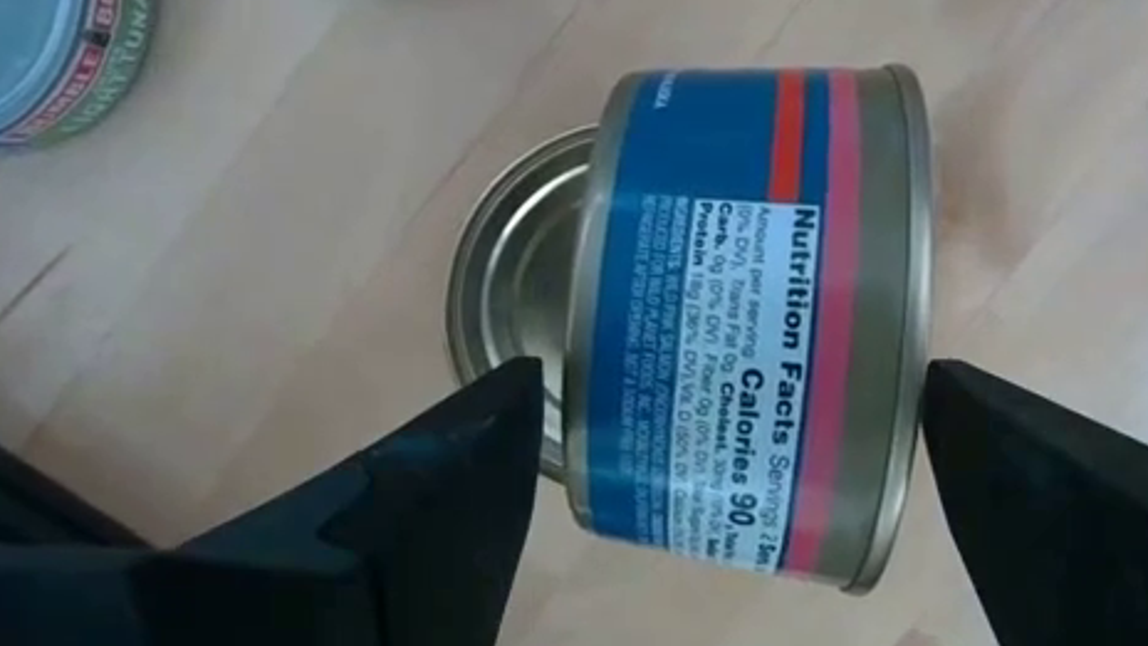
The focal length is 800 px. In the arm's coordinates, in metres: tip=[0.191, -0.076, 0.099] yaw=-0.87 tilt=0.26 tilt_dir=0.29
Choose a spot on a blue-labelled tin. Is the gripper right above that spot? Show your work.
Blue-labelled tin: at (743, 365)
Going straight down, the gripper lands at: (711, 389)
Error right in the image ≈ 0.002 m
Error up in the image ≈ 0.006 m
Image right, in the arm's axes = (cos(yaw), sin(yaw)) = (cos(-0.87), sin(-0.87)) = (0.645, -0.764)
Image up, in the arm's axes = (-sin(yaw), cos(yaw)) = (0.764, 0.645)
Move = error right × image right + error up × image up = 0.002 × (0.645, -0.764) + 0.006 × (0.764, 0.645) = (0.006, 0.002) m
Goal = tip + move = (0.191, -0.076) + (0.006, 0.002) = (0.197, -0.074) m
Distance to move = √(0.006² + 0.002²) = 0.006 m
Lined up (within 0.02 m)? 0.006 < 0.02, so yes
